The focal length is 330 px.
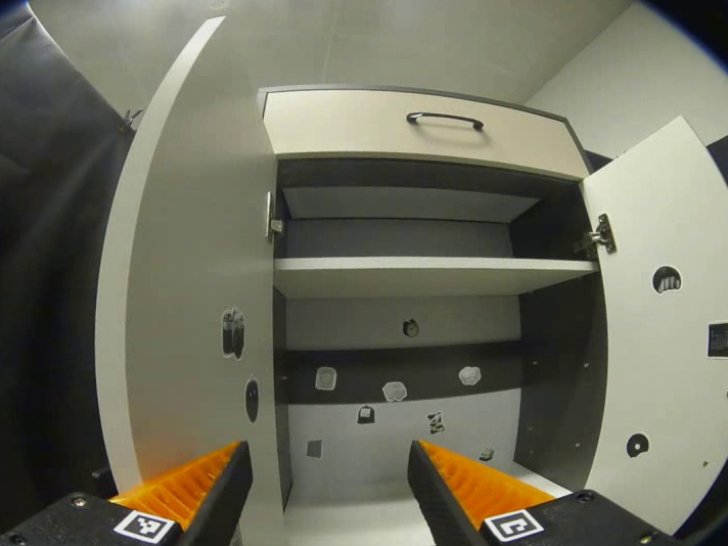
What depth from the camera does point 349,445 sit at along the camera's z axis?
0.59 metres

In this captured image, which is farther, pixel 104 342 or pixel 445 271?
pixel 445 271

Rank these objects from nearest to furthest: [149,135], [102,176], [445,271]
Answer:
[149,135] → [445,271] → [102,176]

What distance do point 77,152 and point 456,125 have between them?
755 mm

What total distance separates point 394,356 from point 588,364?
37.1 centimetres

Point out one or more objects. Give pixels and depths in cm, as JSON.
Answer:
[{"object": "dark handle", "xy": [445, 117], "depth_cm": 43.9}]

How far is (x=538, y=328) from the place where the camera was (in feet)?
1.91

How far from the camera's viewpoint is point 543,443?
0.49 metres

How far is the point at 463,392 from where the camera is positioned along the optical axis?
2.031 ft

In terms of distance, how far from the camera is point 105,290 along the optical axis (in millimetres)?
96

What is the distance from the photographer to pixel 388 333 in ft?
2.08

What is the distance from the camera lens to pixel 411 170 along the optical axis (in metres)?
0.47

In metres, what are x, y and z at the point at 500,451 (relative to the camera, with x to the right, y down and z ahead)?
(0.325, 0.445, 0.593)

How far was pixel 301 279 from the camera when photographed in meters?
0.45

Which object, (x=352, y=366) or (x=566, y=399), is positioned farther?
(x=352, y=366)

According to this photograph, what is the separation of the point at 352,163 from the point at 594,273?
418mm

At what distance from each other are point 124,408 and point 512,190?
23.99 inches

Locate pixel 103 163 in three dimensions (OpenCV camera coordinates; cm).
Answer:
(-61.6, -33.0, 56.9)
